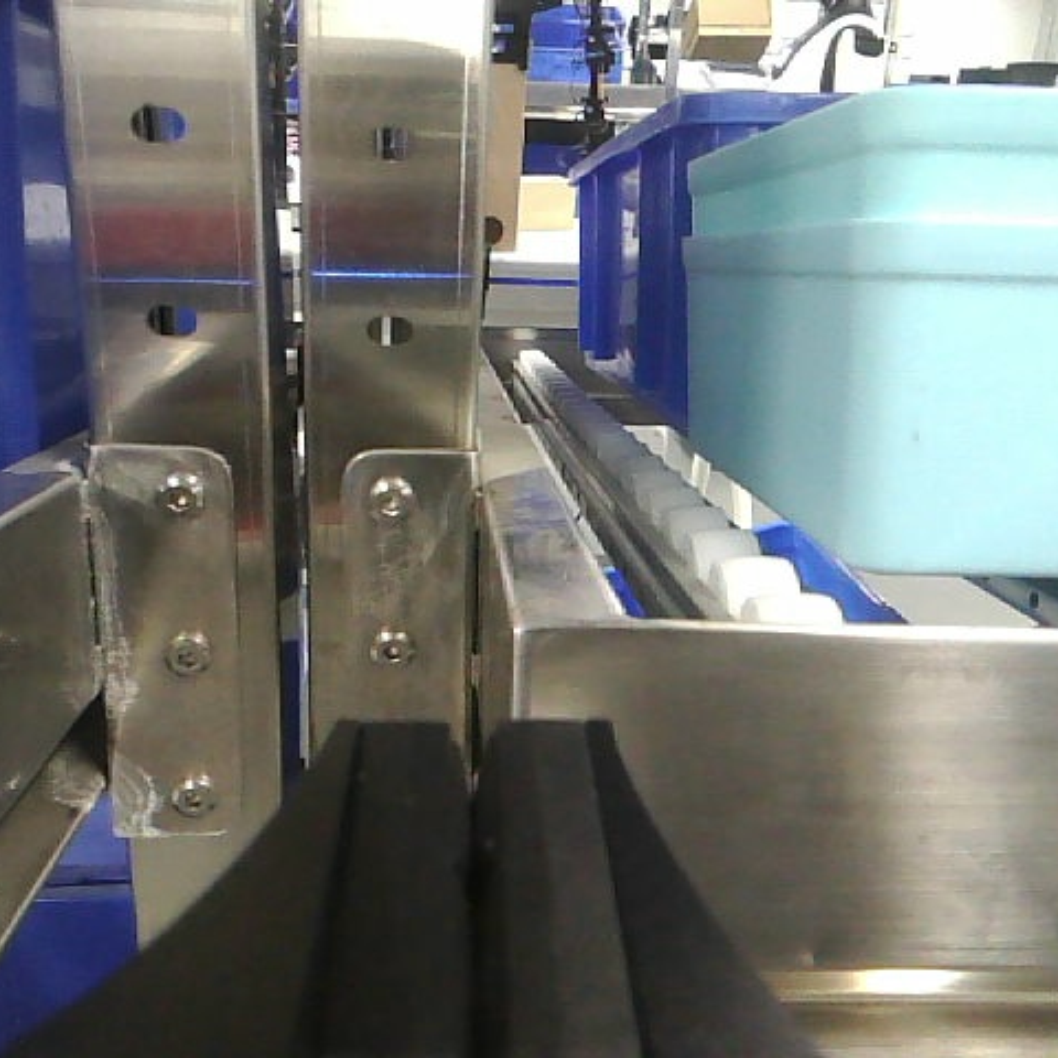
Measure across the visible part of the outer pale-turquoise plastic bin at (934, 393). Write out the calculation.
Actual span ≈ 13.0 cm
Edge pixels: (934, 89), (934, 571)
Span in pixels = 571 − 89 = 482 px
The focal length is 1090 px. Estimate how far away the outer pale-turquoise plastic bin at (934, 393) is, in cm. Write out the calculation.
Distance from the camera = focal length × actual span / span in pixels = 1090 × 13.0 / 482 = 29.4 cm
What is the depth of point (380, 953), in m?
0.078
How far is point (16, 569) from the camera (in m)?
0.266
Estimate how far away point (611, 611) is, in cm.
21.5
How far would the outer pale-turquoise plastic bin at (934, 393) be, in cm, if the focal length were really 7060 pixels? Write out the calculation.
Distance from the camera = focal length × actual span / span in pixels = 7060 × 13.0 / 482 = 190.4 cm
